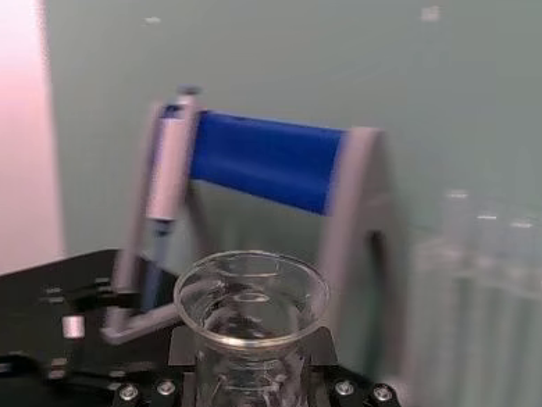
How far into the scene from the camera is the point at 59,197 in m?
1.085

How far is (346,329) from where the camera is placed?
0.585 meters

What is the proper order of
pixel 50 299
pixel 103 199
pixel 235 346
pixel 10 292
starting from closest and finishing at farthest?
pixel 235 346 < pixel 50 299 < pixel 10 292 < pixel 103 199

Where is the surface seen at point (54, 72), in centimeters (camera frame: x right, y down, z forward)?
(-41.3, -25.0, 100.3)

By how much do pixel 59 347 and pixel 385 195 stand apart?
0.268 metres

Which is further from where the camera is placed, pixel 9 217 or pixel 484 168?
pixel 9 217

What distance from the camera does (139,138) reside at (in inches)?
32.05

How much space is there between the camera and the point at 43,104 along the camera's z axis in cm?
100.6

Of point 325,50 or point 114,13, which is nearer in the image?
point 325,50

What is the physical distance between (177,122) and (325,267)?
8.39 inches

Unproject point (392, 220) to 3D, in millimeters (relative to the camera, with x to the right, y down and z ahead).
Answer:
(96, 13, 447)

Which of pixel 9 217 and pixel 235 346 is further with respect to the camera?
pixel 9 217

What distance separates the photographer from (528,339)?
17.11 inches

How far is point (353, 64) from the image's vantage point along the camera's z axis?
1.678 ft

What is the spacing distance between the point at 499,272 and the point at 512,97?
13.1 centimetres

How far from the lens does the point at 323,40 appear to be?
0.532 meters

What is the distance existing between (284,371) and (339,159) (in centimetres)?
29.3

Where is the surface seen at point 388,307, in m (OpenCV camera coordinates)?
(0.101, 0.090, 0.492)

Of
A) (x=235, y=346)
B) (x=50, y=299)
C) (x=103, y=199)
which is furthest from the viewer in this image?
(x=103, y=199)

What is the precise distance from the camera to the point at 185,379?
5.67 inches

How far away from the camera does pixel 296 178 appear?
17.91 inches

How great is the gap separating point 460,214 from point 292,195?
0.130 metres

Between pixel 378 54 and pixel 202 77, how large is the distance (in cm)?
26.2
